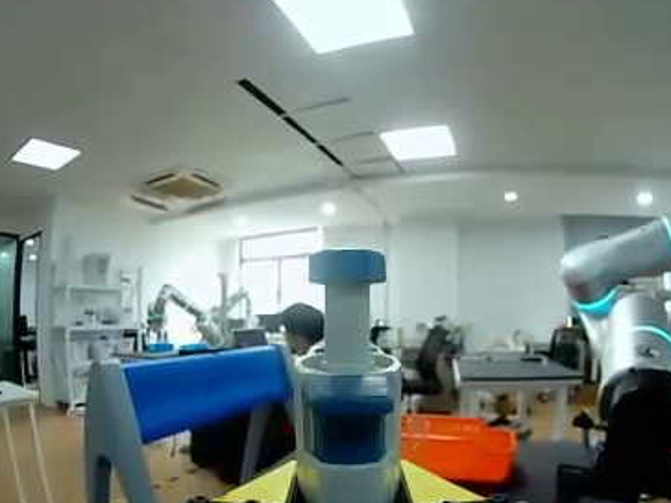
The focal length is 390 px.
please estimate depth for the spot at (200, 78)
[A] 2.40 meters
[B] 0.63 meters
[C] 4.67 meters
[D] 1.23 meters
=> A
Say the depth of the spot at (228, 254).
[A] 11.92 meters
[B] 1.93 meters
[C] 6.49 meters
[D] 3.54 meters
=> C
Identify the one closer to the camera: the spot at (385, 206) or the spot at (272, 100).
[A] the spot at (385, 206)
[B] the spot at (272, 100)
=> B
